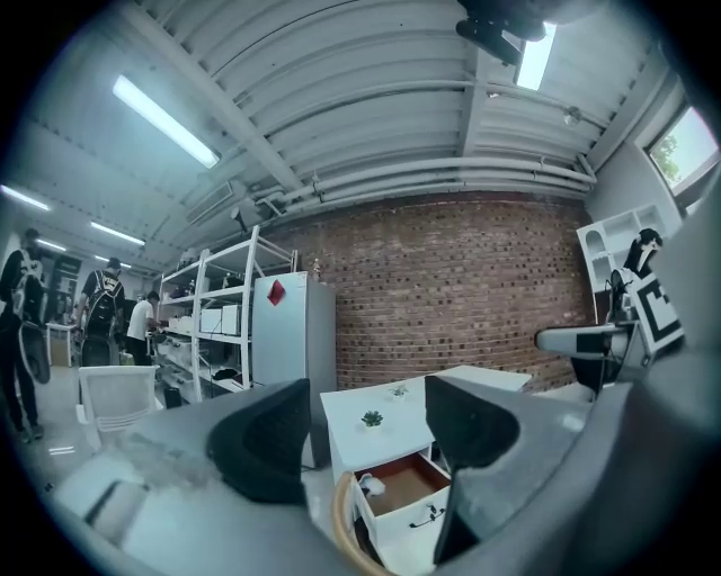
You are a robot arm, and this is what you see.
Question: dist the spot at (284, 215) to the spot at (379, 282)?
A) 2.78 m
B) 1.38 m
Answer: B

Question: In this image, which is closer: the spot at (479, 365) or the spot at (323, 244)?
A) the spot at (323, 244)
B) the spot at (479, 365)
Answer: B

Question: Which object has the greater depth, the spot at (213, 332) or the spot at (284, 215)?
A) the spot at (213, 332)
B) the spot at (284, 215)
Answer: B

Question: Depth-wise, which is further back, the spot at (453, 348) or the spot at (375, 269)?
A) the spot at (375, 269)
B) the spot at (453, 348)
Answer: A

Question: What distance separates the spot at (379, 282) from the camera?
A) 1.56 m
B) 0.38 m
C) 0.77 m
D) 3.16 m
Answer: A

Question: Distance between the spot at (213, 332) and the spot at (375, 269) please
A) 1.02 m
B) 4.47 m
C) 2.73 m
D) 1.67 m
Answer: D

